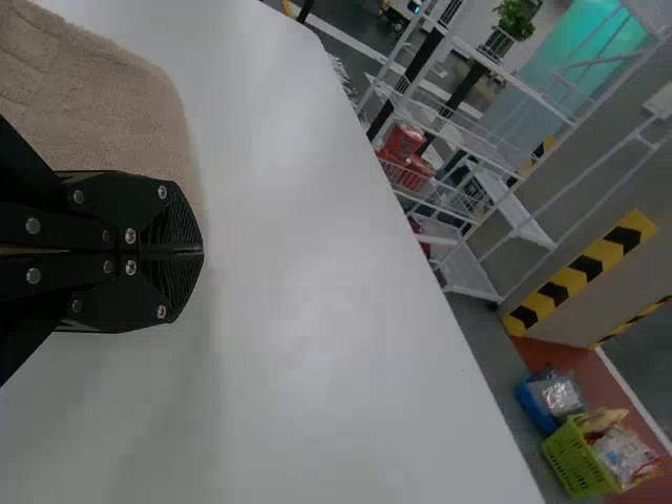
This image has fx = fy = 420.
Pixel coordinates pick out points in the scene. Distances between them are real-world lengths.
The estimated distance from the spot at pixel (483, 180) to the spot at pixel (647, 211) is 0.67 m.
Measured from the camera, the closer of the spot at pixel (18, 155) and the spot at pixel (483, 180) is the spot at pixel (18, 155).
Relative to the camera, the spot at pixel (601, 121) sits at a depth of 1.89 m.
The spot at pixel (271, 112) has a depth from the camera of 0.47 m.
Between the spot at pixel (83, 190) and the spot at pixel (502, 145), the lens is nearest to the spot at pixel (83, 190).
The real-world distance between the spot at pixel (83, 190) and the spot at pixel (601, 121) is approximately 2.26 m.
The real-world distance between the spot at pixel (18, 155) and the spot at pixel (271, 112) is approximately 0.39 m.
The picture puts the spot at pixel (647, 211) at a depth of 1.67 m.
